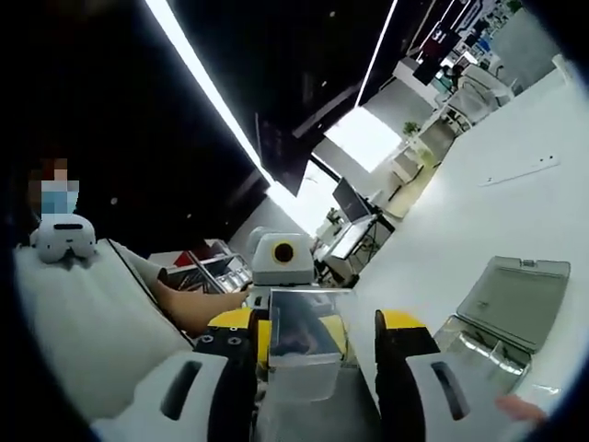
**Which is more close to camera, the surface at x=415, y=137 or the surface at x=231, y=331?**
the surface at x=231, y=331

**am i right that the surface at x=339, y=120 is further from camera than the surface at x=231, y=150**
yes

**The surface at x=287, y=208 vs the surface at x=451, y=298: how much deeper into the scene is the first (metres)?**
about 4.15 m

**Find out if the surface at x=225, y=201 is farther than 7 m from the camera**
no

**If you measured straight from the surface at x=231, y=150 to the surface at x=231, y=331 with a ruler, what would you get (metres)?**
about 3.32 m

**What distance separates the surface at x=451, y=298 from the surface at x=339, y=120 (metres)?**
about 5.24 m

